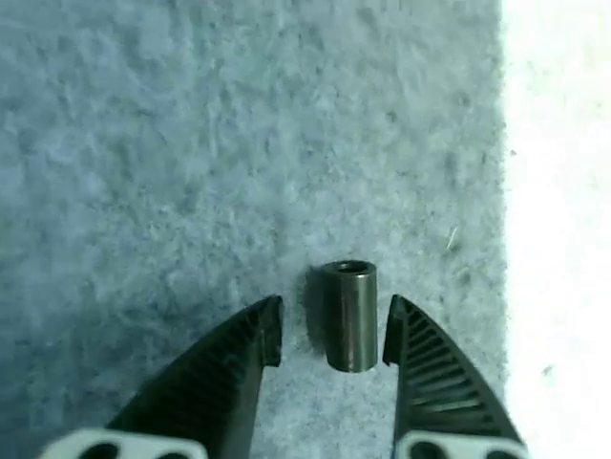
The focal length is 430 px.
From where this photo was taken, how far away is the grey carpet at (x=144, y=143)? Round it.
13 cm

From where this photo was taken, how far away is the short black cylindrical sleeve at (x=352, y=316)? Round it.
14 cm

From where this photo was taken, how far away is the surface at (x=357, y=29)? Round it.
14 cm

